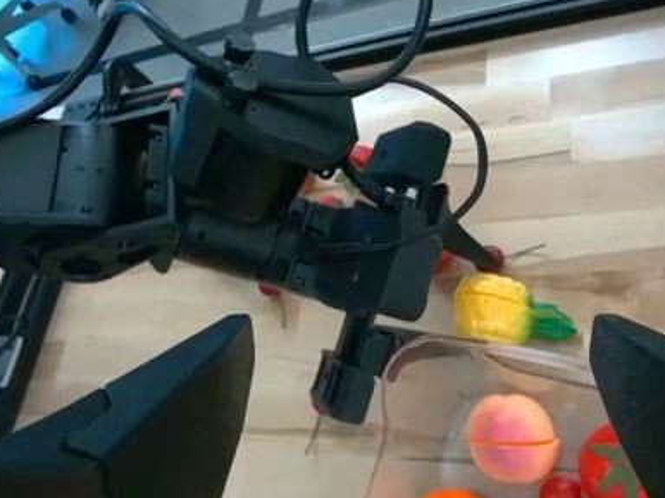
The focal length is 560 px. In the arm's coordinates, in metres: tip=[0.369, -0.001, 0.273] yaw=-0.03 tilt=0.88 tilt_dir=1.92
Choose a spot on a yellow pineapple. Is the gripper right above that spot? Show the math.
Yellow pineapple: at (491, 307)
Going straight down, the gripper lands at: (583, 447)
Gap right in the picture ≈ -0.046 m
Gap up in the picture ≈ 0.090 m
Picture right, in the arm's axes = (cos(yaw), sin(yaw)) = (cos(-0.03), sin(-0.03)) = (1.000, -0.030)
Picture up, in the arm's axes = (-sin(yaw), cos(yaw)) = (0.030, 1.000)
Move = gap right * picture right + gap up * picture up = -0.046 * (1.000, -0.030) + 0.090 * (0.030, 1.000) = (-0.043, 0.091) m
Target = tip + move = (0.369, -0.001) + (-0.043, 0.091) = (0.326, 0.090) m
Distance to move = sqrt((-0.043)^2 + 0.091^2) = 0.101 m
Lined up (within 0.02 m)? 0.101 >= 0.02, so no
